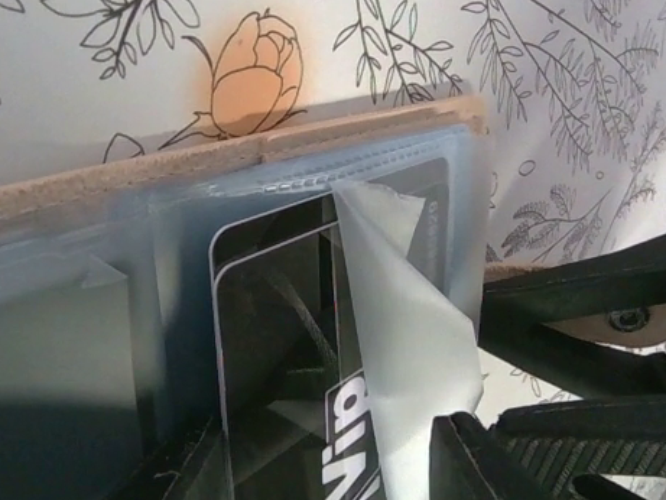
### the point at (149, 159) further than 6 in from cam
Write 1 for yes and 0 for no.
0

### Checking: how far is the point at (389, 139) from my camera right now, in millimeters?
Approximately 108 mm.

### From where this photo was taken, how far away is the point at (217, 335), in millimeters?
85 mm from the camera.

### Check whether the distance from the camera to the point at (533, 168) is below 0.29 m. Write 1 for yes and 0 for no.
1

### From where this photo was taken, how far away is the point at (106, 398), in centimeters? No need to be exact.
Estimated at 8 cm.

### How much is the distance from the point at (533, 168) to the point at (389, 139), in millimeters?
65 mm or so.

